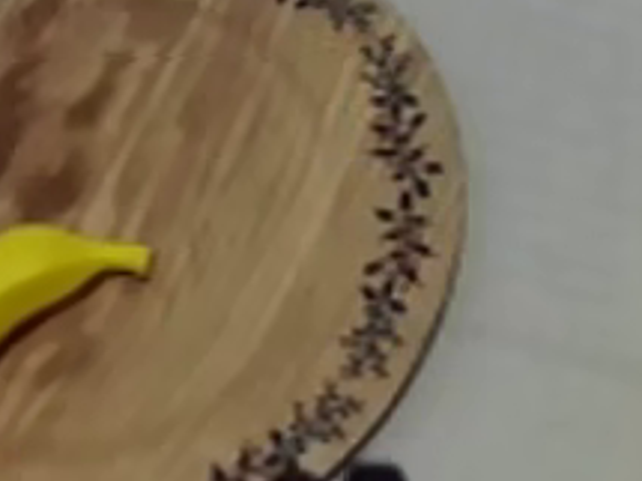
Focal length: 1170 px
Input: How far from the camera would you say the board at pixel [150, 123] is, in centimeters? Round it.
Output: roughly 47 cm
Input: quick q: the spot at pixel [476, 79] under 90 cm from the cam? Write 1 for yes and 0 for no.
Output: 1
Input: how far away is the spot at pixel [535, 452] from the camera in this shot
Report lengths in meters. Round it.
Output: roughly 0.40 m
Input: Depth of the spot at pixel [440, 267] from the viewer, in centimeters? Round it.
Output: roughly 42 cm
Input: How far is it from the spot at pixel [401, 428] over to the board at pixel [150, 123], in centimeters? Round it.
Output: roughly 16 cm
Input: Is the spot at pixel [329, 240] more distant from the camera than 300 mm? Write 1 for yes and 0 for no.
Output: 1
